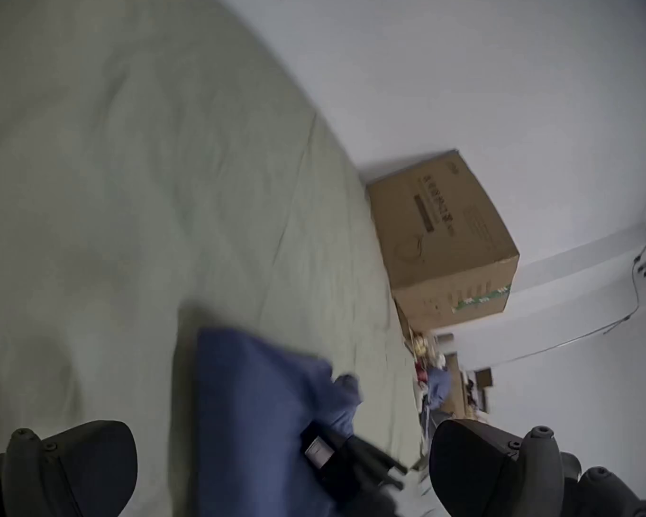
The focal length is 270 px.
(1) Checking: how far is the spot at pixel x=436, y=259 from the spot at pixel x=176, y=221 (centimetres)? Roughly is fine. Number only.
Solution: 92
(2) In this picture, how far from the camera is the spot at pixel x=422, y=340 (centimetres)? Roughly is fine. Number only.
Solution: 126
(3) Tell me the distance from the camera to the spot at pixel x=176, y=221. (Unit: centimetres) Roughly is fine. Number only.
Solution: 18
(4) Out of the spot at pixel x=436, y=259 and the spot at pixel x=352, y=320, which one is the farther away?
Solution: spot at pixel x=436, y=259
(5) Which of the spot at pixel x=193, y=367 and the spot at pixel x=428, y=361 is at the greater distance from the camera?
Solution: spot at pixel x=428, y=361
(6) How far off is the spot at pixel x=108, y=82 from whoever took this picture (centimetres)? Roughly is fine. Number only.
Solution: 14
